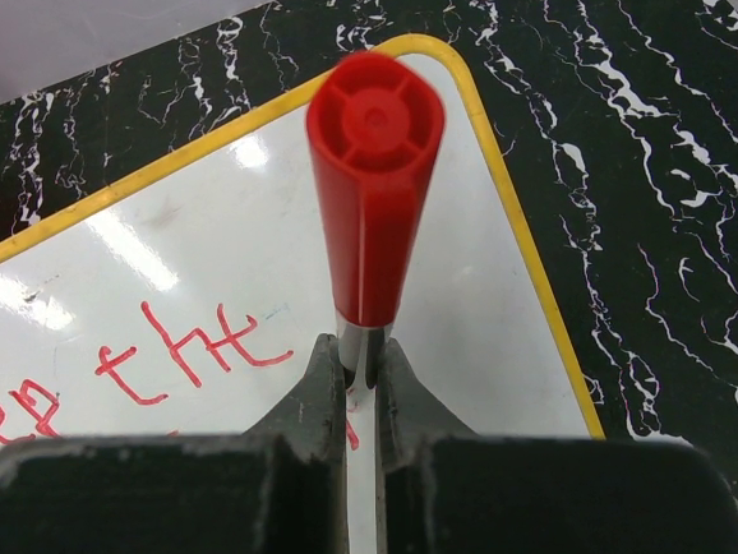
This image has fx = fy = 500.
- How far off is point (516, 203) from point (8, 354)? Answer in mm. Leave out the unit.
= 192
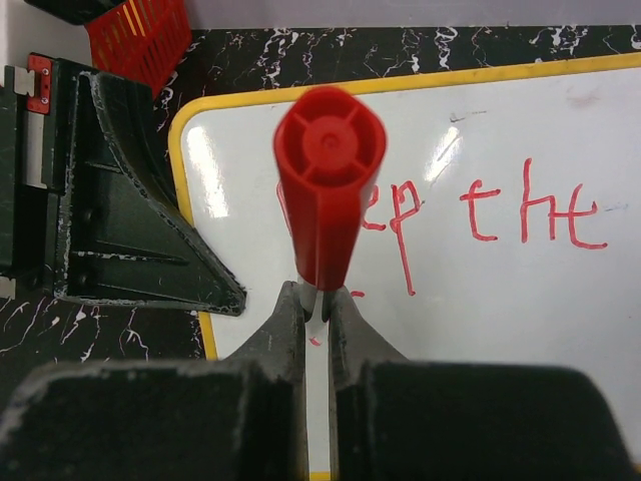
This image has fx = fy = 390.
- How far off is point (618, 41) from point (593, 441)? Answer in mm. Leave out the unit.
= 589
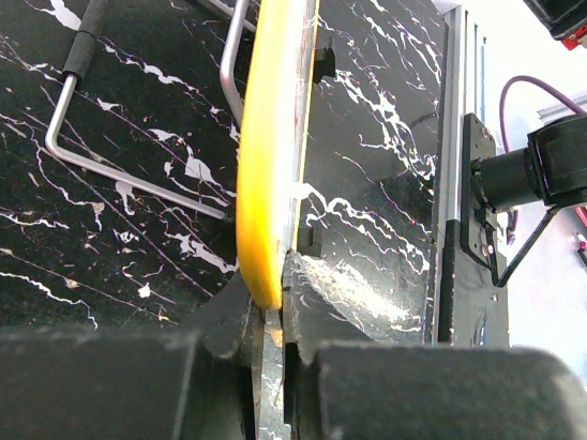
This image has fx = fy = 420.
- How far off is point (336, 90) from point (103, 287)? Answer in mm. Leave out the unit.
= 259
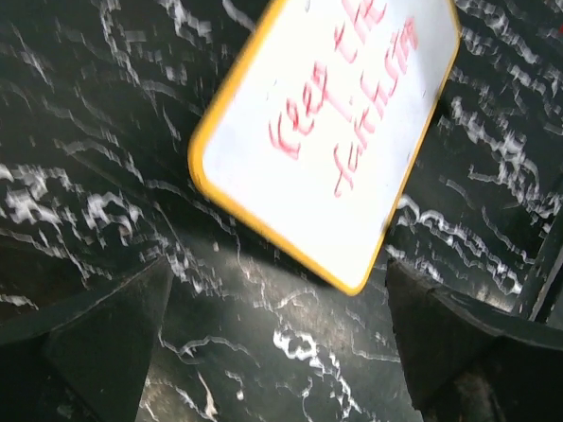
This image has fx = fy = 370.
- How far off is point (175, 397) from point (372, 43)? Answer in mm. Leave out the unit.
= 317
